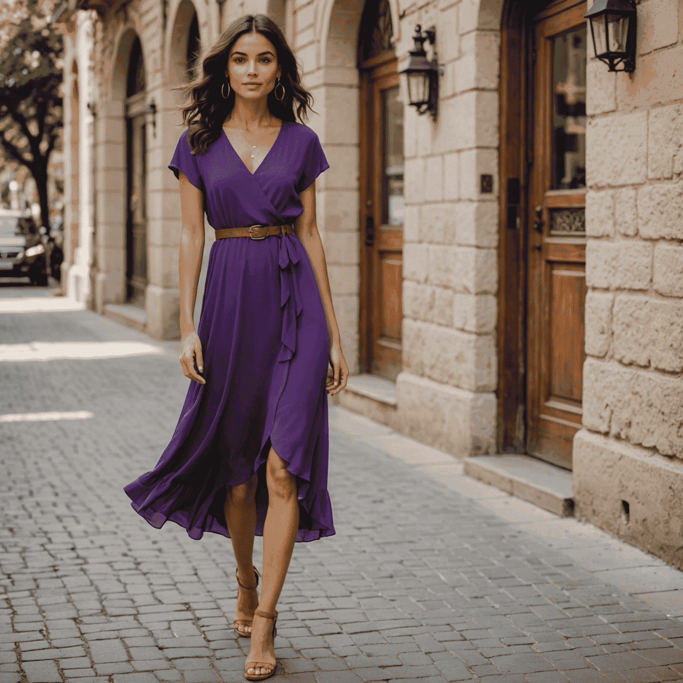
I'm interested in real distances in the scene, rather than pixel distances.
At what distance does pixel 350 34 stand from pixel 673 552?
5999mm

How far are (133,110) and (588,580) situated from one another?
15436mm

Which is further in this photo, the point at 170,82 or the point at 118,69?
the point at 118,69

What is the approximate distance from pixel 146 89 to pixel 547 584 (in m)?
14.2

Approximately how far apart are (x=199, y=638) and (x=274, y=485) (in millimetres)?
760

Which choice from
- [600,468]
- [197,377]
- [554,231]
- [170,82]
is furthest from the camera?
[170,82]

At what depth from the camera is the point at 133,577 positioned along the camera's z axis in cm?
464

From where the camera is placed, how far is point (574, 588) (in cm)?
451

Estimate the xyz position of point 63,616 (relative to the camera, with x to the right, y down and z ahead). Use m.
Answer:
(-1.06, 1.05, 4.13)

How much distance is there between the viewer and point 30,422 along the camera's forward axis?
856 centimetres

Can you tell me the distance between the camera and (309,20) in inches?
383

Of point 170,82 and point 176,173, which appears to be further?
point 170,82

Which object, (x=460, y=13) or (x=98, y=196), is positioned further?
(x=98, y=196)

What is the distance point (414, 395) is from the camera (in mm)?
7754

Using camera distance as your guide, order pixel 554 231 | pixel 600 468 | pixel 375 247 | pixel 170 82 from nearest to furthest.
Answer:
pixel 600 468, pixel 554 231, pixel 375 247, pixel 170 82

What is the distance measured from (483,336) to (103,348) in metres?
8.00

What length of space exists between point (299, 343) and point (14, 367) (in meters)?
8.87

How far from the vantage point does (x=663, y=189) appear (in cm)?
488

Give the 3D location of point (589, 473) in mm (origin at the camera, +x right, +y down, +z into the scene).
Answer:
(1262, 670, 5484)

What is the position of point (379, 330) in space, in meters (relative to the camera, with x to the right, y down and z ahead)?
(0.33, -0.10, 9.41)

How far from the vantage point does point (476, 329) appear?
6883 mm

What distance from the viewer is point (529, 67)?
267 inches

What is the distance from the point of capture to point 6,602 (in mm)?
4281
